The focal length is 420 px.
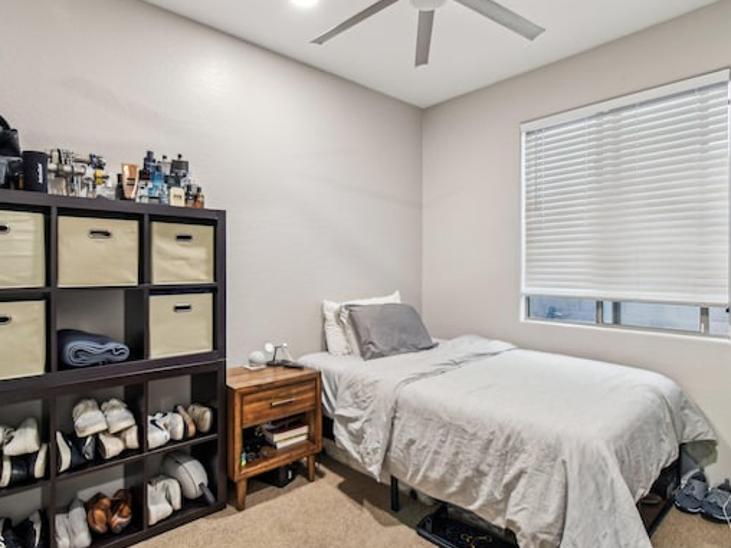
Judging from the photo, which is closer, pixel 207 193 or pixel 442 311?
pixel 207 193

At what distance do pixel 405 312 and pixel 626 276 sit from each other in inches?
58.9

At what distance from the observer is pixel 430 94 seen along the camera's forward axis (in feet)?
11.9

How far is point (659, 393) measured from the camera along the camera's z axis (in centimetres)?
215

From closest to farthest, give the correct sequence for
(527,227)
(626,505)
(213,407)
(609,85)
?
(626,505) → (213,407) → (609,85) → (527,227)

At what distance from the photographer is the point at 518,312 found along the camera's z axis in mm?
3290

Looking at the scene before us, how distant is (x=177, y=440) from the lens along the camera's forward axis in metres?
2.14

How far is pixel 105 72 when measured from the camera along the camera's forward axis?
219 cm

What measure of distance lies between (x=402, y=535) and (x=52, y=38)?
2.99 metres

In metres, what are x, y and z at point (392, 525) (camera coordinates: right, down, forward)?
(0.13, 1.27, 2.14)

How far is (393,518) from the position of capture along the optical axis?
86.5 inches

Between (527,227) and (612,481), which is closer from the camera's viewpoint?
(612,481)

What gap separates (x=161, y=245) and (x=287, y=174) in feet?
3.77

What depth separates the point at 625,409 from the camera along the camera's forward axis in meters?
1.87

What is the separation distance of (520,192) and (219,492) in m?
2.88

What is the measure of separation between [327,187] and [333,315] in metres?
0.99

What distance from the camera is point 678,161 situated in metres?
2.55

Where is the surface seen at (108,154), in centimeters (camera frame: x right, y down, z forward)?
(-138, -64, 220)

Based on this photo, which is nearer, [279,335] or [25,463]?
[25,463]

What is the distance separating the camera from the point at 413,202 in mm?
3905

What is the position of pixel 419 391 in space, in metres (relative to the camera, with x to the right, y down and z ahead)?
(0.27, 0.60, 2.15)

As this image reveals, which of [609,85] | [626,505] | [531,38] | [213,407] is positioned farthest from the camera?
[609,85]

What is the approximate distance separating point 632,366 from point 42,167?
11.1 ft
